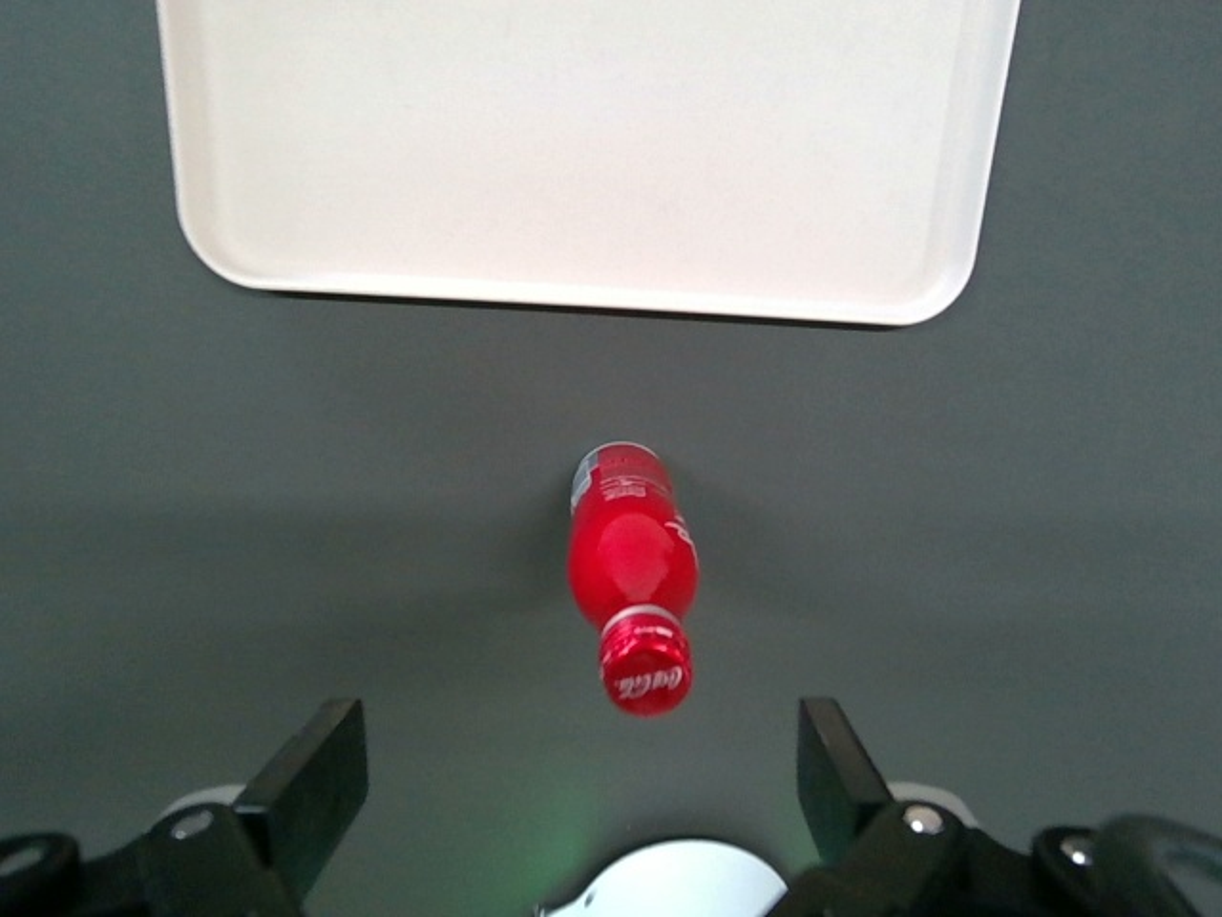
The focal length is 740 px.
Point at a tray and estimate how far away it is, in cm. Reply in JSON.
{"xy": [573, 153], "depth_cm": 34.9}
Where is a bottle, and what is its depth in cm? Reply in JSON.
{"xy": [632, 566], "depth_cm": 25.6}
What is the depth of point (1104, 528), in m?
0.421
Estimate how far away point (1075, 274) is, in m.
0.380
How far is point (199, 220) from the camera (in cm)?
34.6
